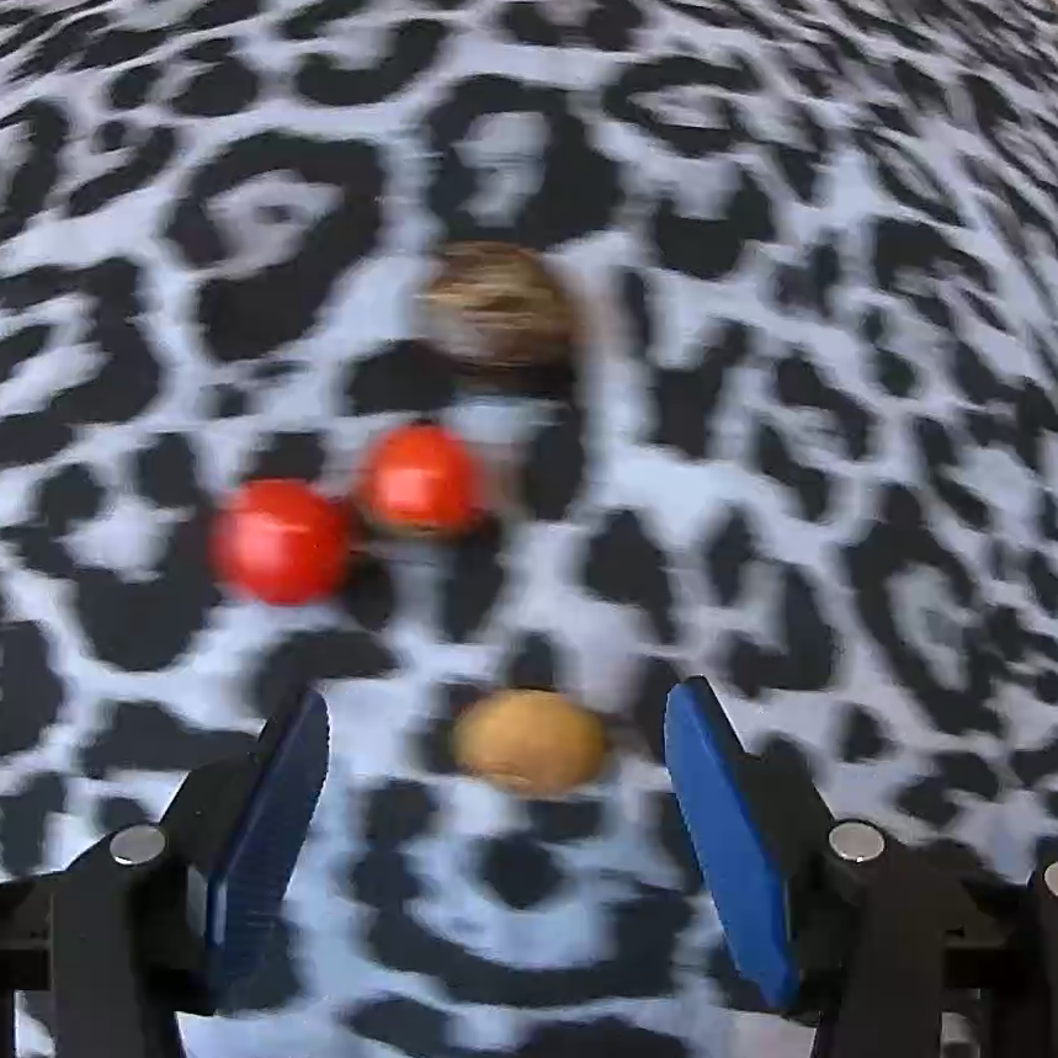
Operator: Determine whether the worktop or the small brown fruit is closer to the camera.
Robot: the small brown fruit
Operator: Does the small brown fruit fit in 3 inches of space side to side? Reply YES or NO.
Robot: YES
